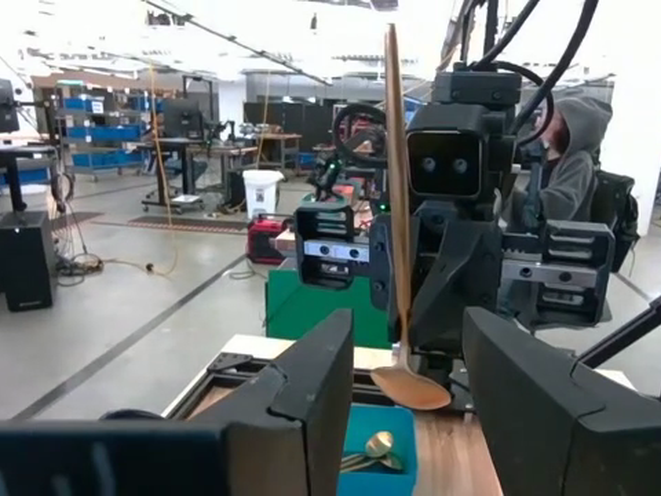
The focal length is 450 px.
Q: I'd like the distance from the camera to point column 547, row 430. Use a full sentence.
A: The camera sees point column 547, row 430 at a depth of 64 millimeters.
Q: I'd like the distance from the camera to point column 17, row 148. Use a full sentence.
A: The camera sees point column 17, row 148 at a depth of 3783 millimeters.
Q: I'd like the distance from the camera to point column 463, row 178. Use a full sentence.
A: The camera sees point column 463, row 178 at a depth of 256 millimeters.
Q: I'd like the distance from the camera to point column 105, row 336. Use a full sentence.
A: The camera sees point column 105, row 336 at a depth of 2879 millimeters.
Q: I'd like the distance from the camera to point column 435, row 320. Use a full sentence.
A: The camera sees point column 435, row 320 at a depth of 212 millimeters.
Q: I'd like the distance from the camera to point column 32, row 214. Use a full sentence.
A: The camera sees point column 32, row 214 at a depth of 3486 millimeters.
